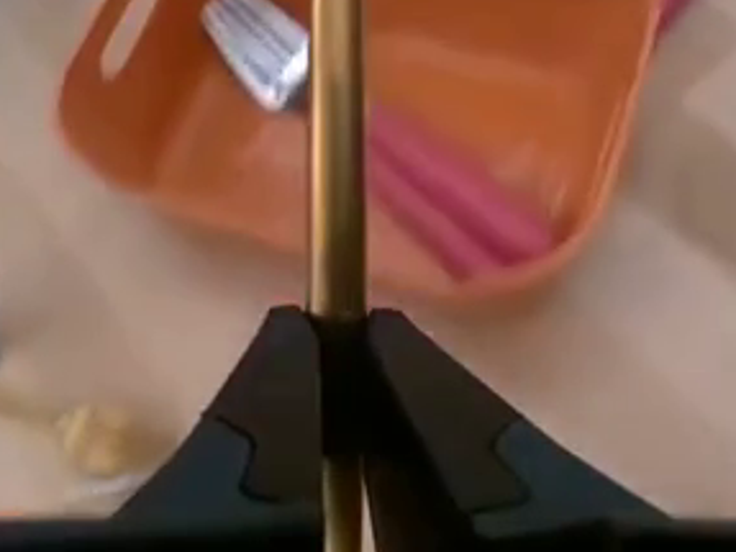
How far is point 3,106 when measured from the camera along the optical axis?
0.408 metres

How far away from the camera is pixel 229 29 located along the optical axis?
376mm

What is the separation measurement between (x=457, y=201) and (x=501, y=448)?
0.275 meters

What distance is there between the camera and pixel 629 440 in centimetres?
31.5

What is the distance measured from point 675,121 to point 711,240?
54 mm

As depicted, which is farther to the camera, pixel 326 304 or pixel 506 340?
pixel 506 340

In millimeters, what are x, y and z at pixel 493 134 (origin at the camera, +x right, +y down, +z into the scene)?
(52, -61, 364)

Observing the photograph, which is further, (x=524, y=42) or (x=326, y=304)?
(x=524, y=42)

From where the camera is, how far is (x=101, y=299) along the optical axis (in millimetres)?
360

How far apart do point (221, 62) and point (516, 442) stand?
1.134ft

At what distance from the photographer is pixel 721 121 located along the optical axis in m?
0.359

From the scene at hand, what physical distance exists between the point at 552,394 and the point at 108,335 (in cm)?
18.2

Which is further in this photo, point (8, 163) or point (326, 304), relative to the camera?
point (8, 163)

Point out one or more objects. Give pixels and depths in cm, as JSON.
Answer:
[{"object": "gold fork", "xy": [332, 39], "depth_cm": 11.0}]

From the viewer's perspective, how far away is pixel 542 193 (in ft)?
1.144

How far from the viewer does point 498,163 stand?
35.8cm

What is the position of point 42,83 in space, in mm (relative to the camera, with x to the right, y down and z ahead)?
(-168, -99, 410)

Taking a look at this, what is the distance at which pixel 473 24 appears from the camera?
0.368m
